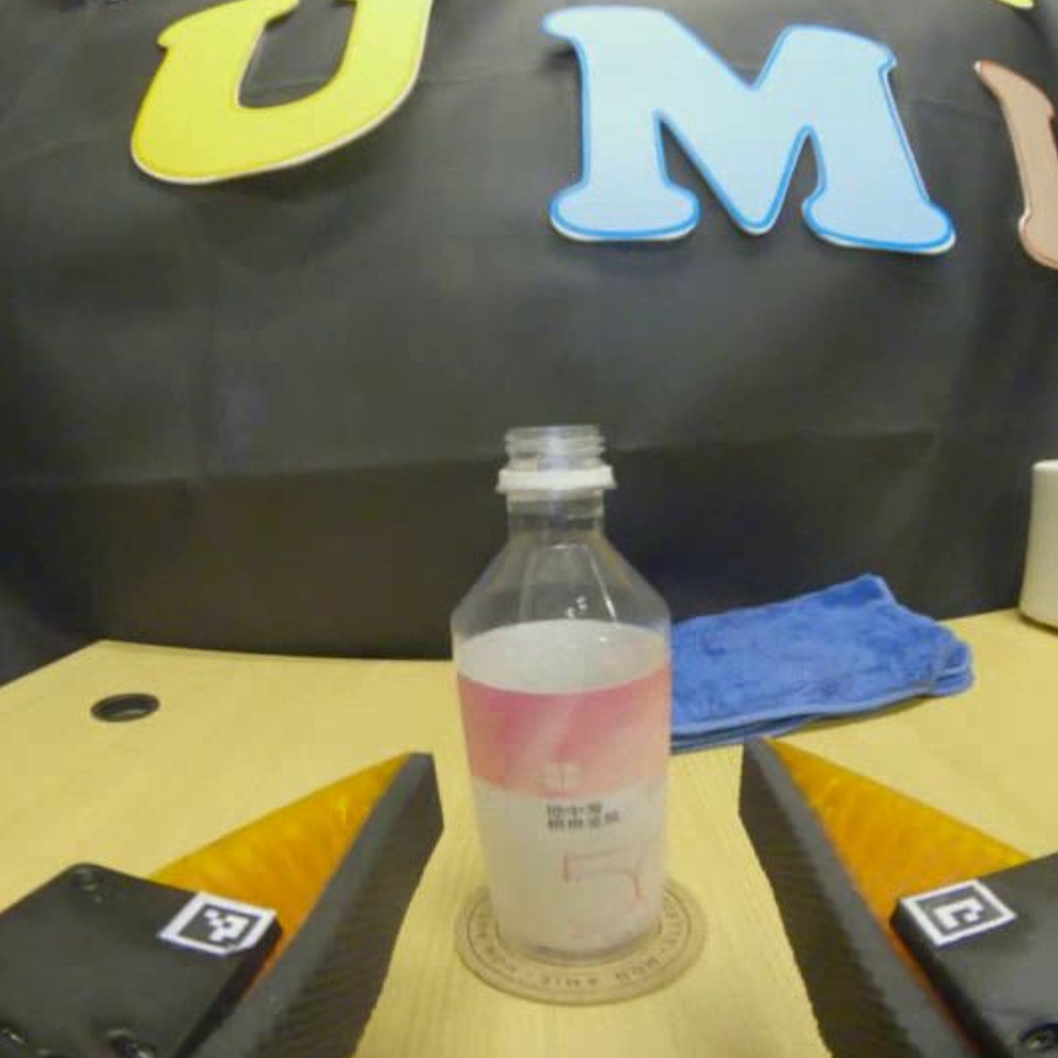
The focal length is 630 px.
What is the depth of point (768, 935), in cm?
18.4
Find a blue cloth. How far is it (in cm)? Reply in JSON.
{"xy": [784, 665], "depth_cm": 41.9}
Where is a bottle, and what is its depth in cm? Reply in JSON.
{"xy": [563, 675], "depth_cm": 15.7}
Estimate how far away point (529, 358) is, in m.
0.504
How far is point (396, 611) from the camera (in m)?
0.521
